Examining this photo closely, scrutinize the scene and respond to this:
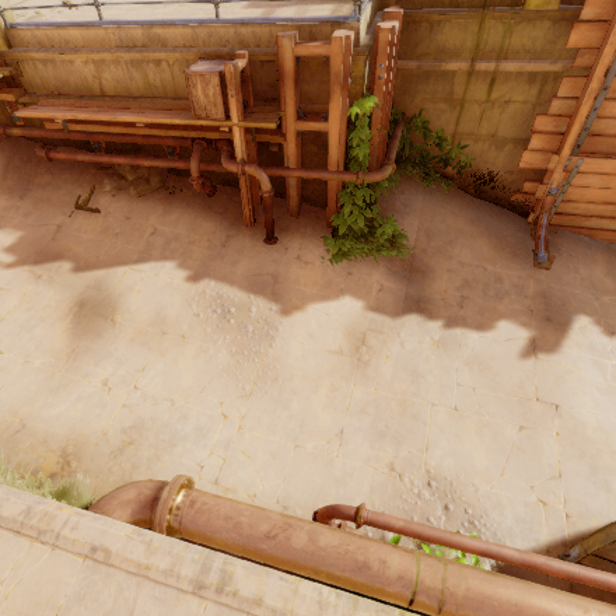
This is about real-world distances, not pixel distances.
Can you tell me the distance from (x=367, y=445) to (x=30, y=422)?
181 inches

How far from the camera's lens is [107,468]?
526 centimetres

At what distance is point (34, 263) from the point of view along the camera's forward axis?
759 centimetres

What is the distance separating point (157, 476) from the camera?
5304 millimetres

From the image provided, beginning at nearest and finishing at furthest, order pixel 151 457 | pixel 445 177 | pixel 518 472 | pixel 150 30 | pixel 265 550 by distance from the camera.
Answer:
pixel 265 550
pixel 151 457
pixel 518 472
pixel 150 30
pixel 445 177

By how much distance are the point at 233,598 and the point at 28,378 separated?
472 cm

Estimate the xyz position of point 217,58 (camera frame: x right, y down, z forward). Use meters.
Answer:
(-1.43, -3.76, 7.26)

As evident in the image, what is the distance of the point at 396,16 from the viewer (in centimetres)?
721

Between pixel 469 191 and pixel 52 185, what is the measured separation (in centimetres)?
814

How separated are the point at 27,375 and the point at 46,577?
3.69 m

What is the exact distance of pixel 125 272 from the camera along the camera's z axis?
7624 mm

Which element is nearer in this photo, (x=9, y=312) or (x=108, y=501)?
(x=108, y=501)

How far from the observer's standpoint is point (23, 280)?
7.33 meters

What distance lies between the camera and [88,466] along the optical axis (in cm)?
523

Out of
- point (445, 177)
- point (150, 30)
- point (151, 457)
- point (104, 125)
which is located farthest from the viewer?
point (445, 177)

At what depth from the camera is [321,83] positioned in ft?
23.6

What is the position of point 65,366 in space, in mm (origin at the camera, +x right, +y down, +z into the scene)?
(-3644, 877, 6299)

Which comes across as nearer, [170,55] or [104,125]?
[170,55]

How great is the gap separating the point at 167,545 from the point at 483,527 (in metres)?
3.83

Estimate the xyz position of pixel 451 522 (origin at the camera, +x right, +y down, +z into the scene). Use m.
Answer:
(1.71, 2.61, 5.33)

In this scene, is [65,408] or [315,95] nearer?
[65,408]

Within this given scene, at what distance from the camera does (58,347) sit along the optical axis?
21.3ft

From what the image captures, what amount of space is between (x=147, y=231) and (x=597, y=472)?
7847mm
